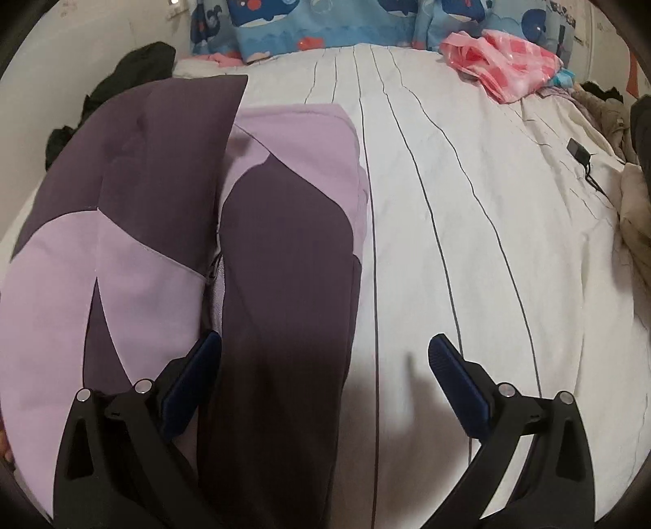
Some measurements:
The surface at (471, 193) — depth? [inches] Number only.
8.4
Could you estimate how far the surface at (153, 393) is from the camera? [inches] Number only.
2.3
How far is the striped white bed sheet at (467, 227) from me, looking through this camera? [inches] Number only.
7.6
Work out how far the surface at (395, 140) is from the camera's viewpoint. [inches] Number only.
11.4
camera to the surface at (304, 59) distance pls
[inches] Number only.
23.1
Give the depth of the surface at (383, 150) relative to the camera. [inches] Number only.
10.9
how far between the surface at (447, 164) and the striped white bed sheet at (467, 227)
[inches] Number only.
3.8
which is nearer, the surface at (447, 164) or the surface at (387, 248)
surface at (387, 248)
